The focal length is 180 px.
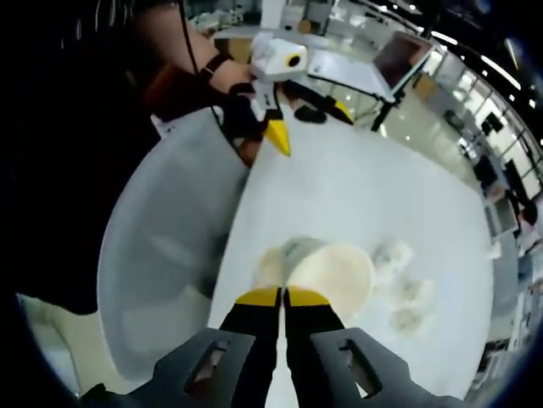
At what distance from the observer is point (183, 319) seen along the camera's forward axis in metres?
0.234

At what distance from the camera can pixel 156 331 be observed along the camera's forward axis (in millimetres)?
179

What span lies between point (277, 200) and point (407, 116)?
353.1cm

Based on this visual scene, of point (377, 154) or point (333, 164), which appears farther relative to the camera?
point (377, 154)

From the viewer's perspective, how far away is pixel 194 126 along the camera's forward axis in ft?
0.768

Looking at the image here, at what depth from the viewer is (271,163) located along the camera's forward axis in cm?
39.6

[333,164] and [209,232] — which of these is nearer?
[209,232]

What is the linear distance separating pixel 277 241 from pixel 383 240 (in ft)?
0.771

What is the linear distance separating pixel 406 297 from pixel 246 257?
1.036 ft

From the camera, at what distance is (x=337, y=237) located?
33.8cm

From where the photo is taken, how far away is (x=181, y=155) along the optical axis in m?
0.227

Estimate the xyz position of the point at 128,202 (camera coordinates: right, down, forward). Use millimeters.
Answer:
(-185, -5, 162)

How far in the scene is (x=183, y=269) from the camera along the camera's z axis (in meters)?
0.257

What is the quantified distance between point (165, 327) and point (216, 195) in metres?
0.257

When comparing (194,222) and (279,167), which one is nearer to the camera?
(194,222)

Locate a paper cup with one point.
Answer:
(335, 274)

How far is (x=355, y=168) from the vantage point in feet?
1.394

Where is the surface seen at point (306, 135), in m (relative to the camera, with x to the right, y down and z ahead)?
(0.071, -0.192, 0.454)
